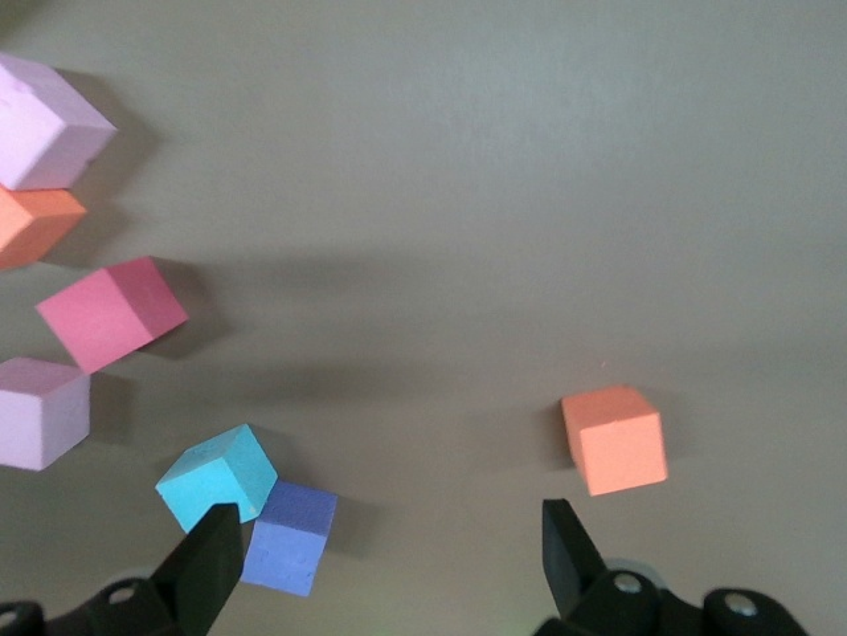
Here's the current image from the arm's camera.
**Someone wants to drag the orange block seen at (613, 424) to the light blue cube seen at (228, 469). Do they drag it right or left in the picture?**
Left

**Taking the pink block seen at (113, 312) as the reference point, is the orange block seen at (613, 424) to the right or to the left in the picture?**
Right

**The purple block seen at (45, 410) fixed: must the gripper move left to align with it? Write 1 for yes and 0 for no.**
1

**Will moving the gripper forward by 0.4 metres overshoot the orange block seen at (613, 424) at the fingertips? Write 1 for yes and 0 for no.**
1

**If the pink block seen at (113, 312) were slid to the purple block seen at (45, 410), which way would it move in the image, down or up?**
Down

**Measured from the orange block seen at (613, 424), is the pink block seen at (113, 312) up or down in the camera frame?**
Up

